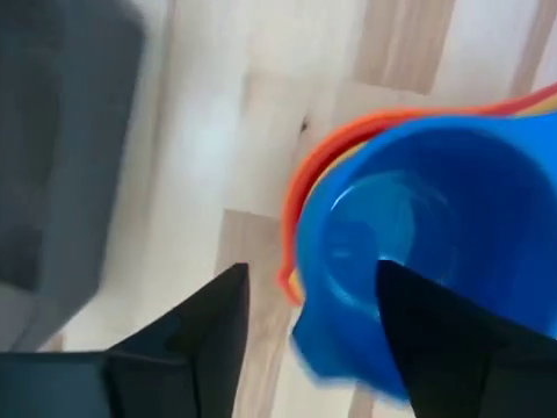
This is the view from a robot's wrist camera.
what depth is the spot at pixel (65, 366) at
(Unit: cm) No need to be exact.
3 cm, roughly.
depth from camera for the spot at pixel (98, 196)
(Unit: cm) No need to be exact.
Somewhere near 20 cm.
For this photo, is the spot at pixel (441, 88) or the spot at pixel (63, 303) closer to the camera?
The spot at pixel (441, 88) is closer.
What's the depth to the spot at pixel (448, 71) in cm? No need to be exact.
17 cm or so.
I wonder if the spot at pixel (272, 242) is further away from the camera than the spot at pixel (246, 283).
Yes.
